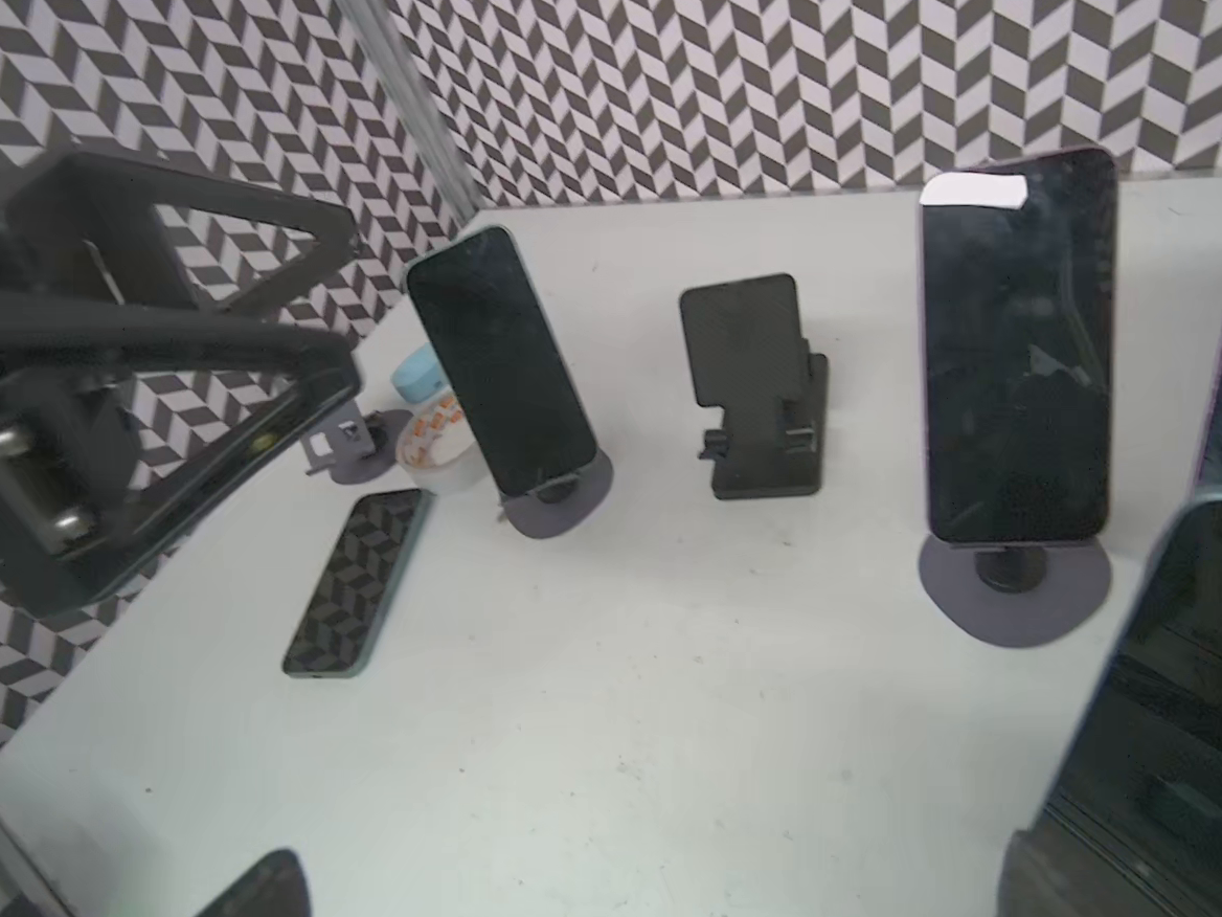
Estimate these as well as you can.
1. Give your best guess for how wide the dark phone at (471, 291) is.
6.8 cm
2. Find the depth of the grey stand at (1015, 597).
34.6 cm
